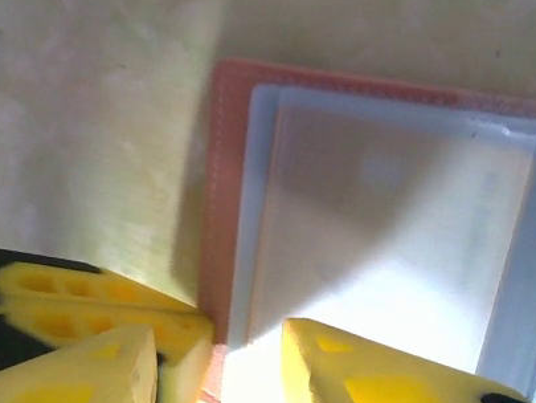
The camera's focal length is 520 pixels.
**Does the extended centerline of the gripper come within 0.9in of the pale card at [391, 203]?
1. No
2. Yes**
1

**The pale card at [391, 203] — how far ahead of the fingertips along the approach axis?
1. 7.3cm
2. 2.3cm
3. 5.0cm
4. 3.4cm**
4

